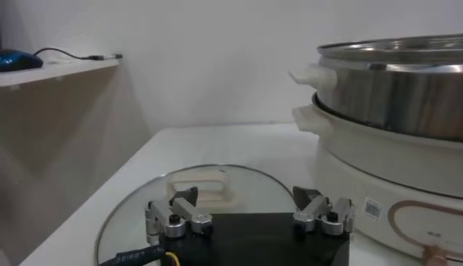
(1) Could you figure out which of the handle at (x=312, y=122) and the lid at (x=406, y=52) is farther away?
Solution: The handle.
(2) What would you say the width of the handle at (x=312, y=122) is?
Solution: 3.4 cm.
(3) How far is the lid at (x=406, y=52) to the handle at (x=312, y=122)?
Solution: 12.8 cm.
